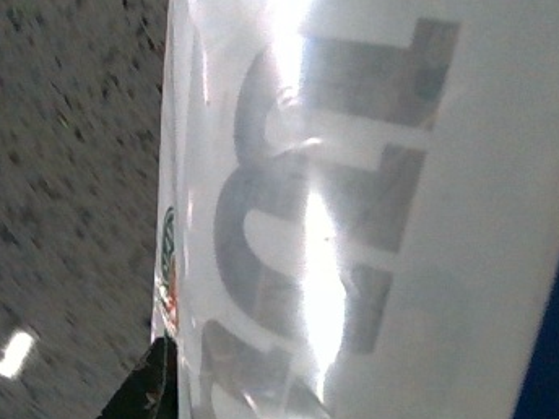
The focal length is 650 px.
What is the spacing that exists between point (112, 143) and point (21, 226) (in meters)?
0.032

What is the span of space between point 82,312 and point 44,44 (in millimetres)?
66

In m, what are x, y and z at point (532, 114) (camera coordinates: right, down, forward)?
(0.029, -0.011, 0.078)

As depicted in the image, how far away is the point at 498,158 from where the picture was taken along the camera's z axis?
3.03 inches

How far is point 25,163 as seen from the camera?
155 millimetres

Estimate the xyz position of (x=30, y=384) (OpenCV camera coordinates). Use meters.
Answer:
(-0.063, 0.045, 0.158)

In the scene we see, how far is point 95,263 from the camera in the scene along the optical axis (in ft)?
0.503

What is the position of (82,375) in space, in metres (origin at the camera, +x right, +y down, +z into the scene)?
(-0.049, 0.041, 0.156)

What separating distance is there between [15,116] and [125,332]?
6.0 centimetres

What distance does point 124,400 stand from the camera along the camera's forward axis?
7.7cm

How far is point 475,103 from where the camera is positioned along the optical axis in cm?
7.6

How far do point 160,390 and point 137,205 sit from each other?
78 mm

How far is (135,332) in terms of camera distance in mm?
153

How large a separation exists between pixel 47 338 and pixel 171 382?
8.9cm

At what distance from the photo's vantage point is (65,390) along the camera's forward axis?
0.157 metres

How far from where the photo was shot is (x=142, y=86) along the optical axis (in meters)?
0.148

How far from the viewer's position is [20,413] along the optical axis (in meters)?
0.159
